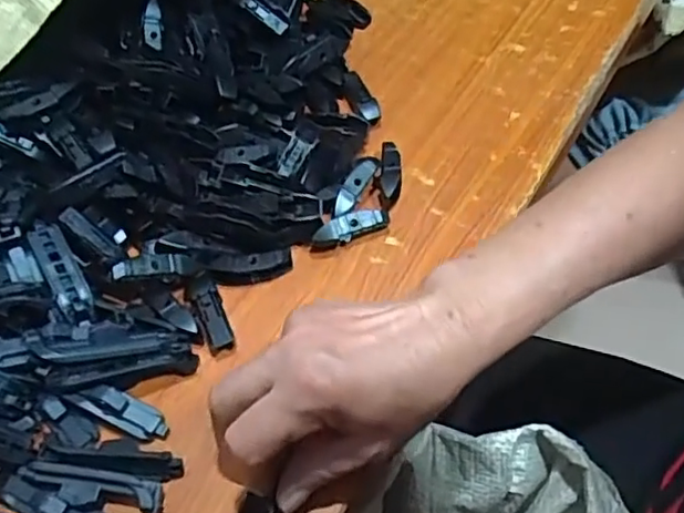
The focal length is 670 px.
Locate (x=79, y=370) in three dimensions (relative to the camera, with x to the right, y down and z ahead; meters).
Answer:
(-0.140, 0.061, 0.375)

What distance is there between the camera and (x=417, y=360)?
309mm

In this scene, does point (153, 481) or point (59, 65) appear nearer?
point (153, 481)

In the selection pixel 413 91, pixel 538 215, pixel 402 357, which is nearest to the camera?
pixel 402 357

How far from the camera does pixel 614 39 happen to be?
52.0 centimetres

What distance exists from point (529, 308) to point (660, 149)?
0.357 feet

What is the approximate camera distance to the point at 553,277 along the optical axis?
0.32 metres

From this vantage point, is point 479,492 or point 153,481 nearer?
point 153,481

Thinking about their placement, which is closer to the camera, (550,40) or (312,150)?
(312,150)

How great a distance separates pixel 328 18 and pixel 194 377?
315 mm

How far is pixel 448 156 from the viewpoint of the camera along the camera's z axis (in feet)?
1.55

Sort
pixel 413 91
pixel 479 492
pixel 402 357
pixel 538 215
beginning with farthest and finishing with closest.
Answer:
1. pixel 413 91
2. pixel 479 492
3. pixel 538 215
4. pixel 402 357

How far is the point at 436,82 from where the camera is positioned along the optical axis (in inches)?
20.46

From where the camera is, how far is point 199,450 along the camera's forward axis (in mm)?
372

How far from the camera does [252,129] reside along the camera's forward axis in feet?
1.57

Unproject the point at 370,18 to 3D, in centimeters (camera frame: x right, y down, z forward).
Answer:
(2.5, -20.1, 56.2)

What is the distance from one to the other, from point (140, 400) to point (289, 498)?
10.7cm

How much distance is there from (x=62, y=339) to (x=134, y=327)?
0.126 feet

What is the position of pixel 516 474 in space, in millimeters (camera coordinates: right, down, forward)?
(104, 129, 396)

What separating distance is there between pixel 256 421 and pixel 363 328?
6.3 cm

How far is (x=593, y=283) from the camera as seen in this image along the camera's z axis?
332 mm

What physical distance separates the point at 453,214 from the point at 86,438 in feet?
0.84

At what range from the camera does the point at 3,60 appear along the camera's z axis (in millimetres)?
447
